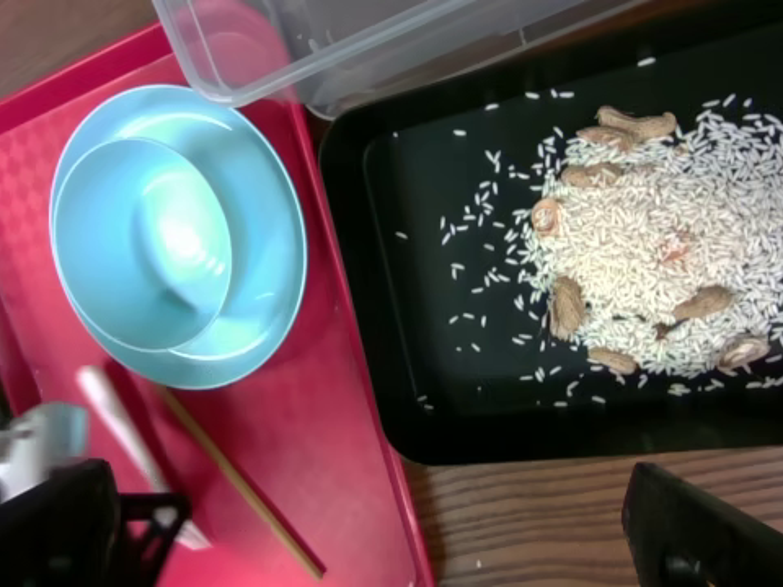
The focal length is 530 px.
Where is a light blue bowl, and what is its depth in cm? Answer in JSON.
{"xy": [141, 230], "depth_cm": 34.4}
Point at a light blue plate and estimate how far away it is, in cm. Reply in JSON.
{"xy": [159, 113], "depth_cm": 31.3}
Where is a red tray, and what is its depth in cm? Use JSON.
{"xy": [289, 421], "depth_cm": 34.5}
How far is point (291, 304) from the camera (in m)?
0.31
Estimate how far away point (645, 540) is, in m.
0.09
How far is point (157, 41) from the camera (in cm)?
30.8
